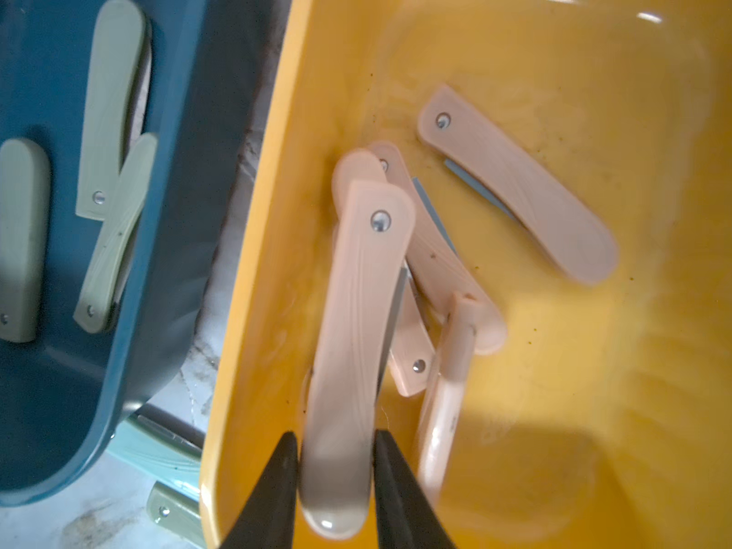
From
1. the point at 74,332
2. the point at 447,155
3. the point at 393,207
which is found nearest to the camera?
the point at 393,207

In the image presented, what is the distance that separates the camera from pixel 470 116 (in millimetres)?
127

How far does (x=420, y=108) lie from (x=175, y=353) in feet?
0.493

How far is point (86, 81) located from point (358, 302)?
181mm

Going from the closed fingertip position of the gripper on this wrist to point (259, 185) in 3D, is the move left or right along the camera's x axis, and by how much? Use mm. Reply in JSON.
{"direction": "left", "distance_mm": 20}

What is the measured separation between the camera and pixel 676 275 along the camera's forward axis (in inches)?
5.26

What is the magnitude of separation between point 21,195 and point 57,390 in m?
0.093

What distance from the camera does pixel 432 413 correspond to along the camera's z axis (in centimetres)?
11.9

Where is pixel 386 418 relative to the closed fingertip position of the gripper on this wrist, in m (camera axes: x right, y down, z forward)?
(0.018, 0.011, 0.048)

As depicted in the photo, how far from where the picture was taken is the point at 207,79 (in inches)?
3.74

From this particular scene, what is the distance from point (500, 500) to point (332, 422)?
10.9 centimetres

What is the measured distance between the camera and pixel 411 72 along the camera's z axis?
0.135m

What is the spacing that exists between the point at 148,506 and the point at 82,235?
14.1 centimetres

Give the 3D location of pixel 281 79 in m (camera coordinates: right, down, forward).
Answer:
(-0.023, -0.048, 0.079)

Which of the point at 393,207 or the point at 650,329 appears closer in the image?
the point at 393,207

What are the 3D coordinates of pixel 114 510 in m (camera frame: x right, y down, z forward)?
(-0.143, 0.125, 0.162)

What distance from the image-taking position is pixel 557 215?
12.6 cm

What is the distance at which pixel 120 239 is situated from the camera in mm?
129

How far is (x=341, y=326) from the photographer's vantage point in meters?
0.084

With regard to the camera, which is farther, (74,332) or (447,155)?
(74,332)

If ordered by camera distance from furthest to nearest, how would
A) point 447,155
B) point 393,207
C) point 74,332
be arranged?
1. point 74,332
2. point 447,155
3. point 393,207

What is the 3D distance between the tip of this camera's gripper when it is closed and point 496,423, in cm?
8.4

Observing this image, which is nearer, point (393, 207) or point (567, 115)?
point (393, 207)

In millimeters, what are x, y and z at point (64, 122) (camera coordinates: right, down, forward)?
(-157, -74, 144)

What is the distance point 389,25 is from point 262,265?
113 millimetres

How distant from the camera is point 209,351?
154 millimetres

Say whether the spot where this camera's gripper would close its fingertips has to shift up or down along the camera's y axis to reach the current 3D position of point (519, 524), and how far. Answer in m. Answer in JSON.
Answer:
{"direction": "down", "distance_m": 0.053}
